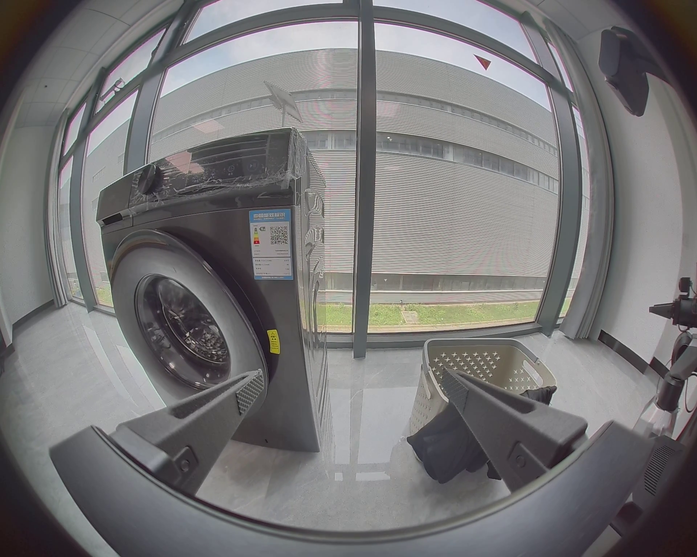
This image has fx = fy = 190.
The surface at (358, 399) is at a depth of 71.0 cm.
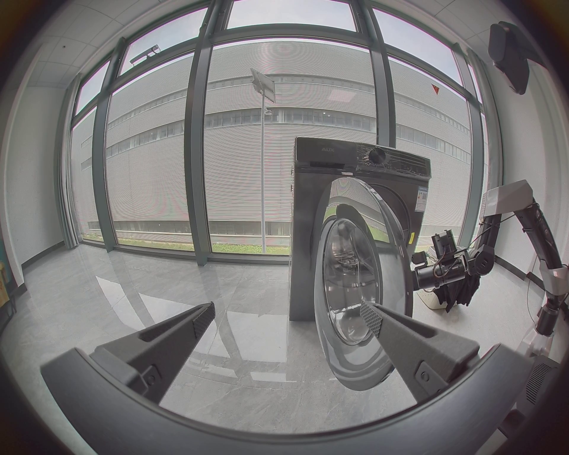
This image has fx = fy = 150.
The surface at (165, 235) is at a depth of 131.7 cm.
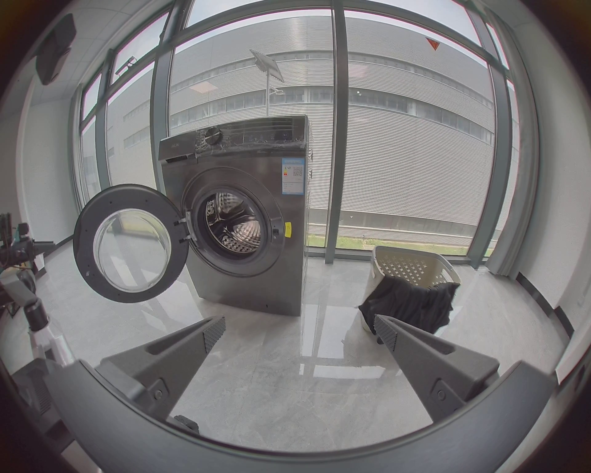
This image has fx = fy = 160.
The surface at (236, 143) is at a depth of 43.0 cm.
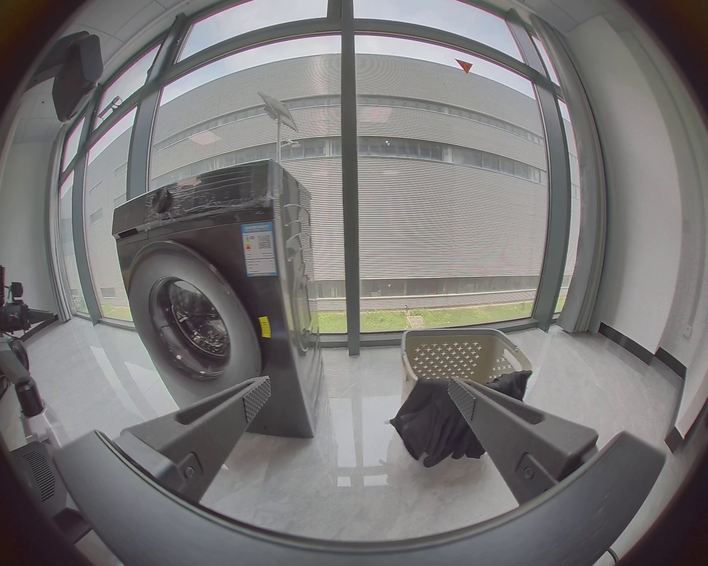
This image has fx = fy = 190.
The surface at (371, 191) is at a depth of 95.4 cm.
